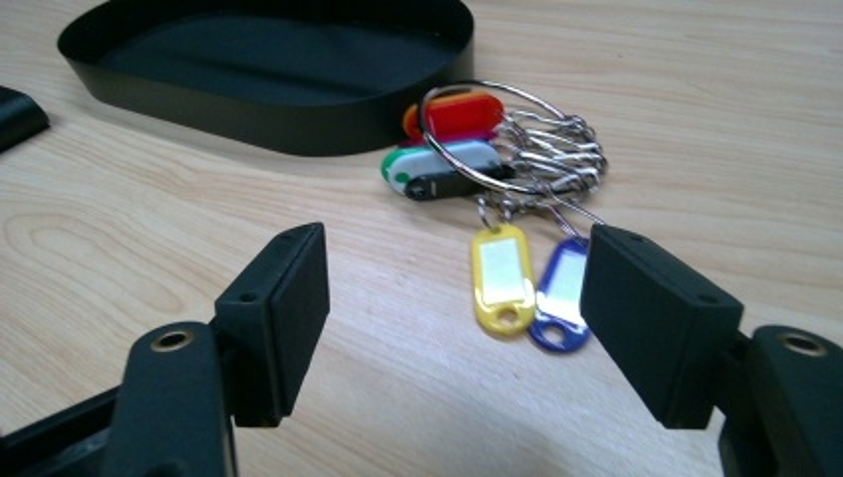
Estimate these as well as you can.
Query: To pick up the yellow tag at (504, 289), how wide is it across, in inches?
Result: 0.8 inches.
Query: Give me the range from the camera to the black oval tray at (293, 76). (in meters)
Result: 0.284 meters.
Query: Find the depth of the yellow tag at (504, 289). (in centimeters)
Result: 15.3 centimeters.
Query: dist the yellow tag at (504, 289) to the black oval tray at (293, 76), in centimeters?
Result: 21.4 centimeters.
